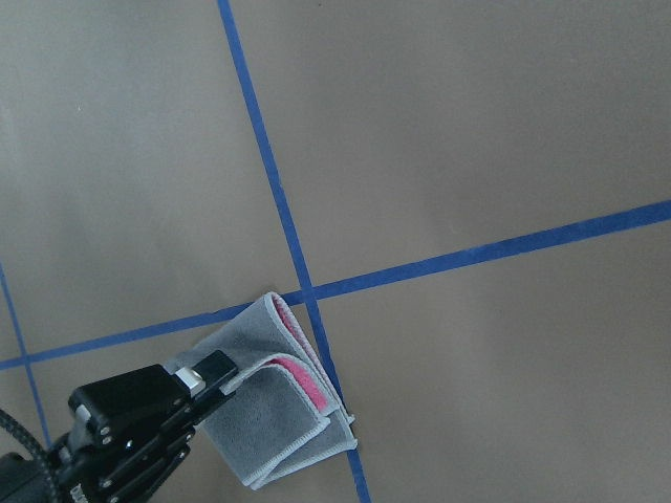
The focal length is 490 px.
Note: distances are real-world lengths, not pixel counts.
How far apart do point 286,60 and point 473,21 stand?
0.13 meters

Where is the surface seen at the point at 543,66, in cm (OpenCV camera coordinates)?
(11.6, -10.2, 26.8)

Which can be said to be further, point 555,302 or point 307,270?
point 307,270

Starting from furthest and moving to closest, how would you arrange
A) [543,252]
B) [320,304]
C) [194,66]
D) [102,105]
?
1. [102,105]
2. [194,66]
3. [320,304]
4. [543,252]

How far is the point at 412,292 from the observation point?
317 mm

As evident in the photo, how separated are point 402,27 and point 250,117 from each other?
127 mm

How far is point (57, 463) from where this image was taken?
269 millimetres

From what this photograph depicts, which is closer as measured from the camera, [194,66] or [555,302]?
[555,302]

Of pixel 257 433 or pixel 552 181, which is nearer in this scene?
pixel 552 181

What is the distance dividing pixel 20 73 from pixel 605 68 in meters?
0.52

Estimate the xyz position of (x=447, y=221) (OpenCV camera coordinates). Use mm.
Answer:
(70, -18, 302)

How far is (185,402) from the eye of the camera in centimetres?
29.9

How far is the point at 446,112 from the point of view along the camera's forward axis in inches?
11.62

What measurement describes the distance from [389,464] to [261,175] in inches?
8.96

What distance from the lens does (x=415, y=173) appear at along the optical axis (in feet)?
1.01

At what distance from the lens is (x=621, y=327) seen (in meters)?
0.27

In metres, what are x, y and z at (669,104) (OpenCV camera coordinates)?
(0.168, -0.074, 0.243)

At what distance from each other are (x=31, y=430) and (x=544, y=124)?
0.61m

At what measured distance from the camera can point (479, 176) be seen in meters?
0.29

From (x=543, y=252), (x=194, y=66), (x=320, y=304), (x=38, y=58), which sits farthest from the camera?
(x=38, y=58)

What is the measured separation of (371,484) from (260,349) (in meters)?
0.13

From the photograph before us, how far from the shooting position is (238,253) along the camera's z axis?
38.2cm

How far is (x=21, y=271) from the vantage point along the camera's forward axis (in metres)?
0.53
